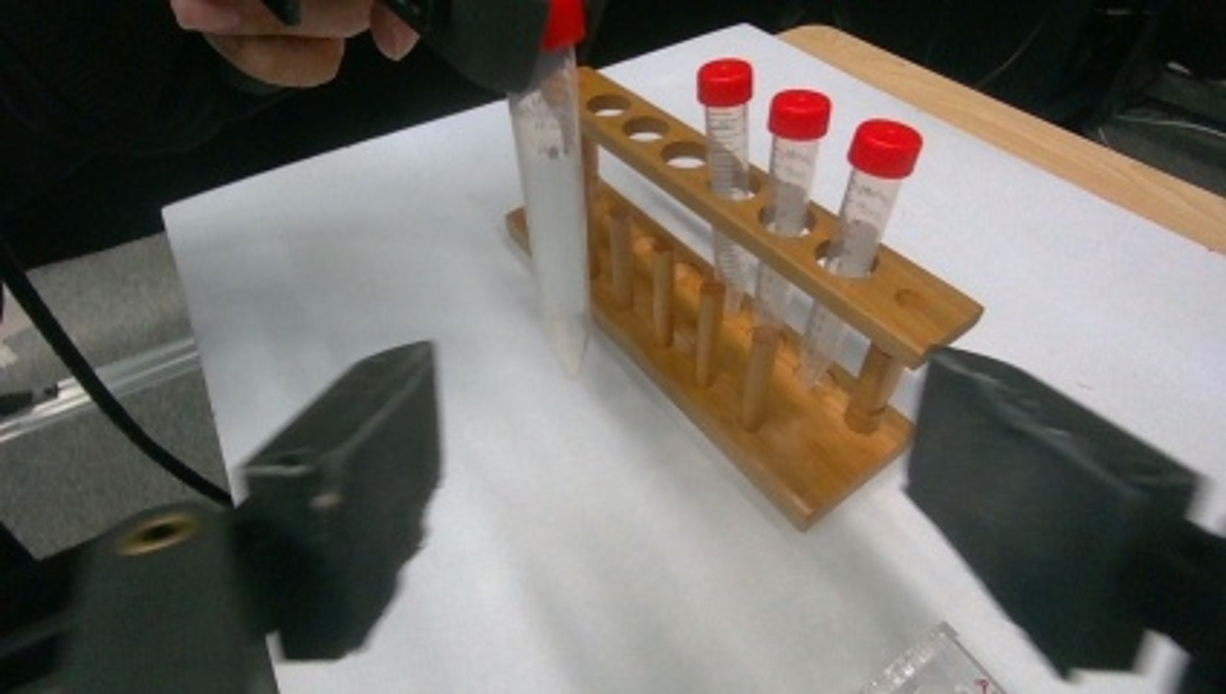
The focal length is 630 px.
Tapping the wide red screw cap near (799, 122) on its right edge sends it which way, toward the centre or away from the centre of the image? Toward the centre.
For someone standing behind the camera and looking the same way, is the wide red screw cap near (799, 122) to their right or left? Right.
